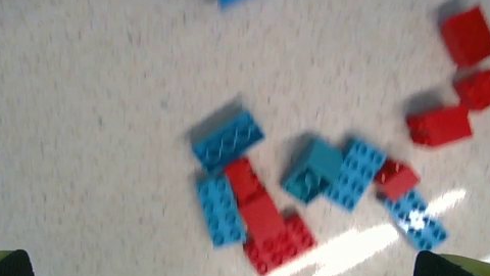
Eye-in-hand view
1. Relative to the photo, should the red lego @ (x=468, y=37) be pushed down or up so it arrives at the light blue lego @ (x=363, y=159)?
down
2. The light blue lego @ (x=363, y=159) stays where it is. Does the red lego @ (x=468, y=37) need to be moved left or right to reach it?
left
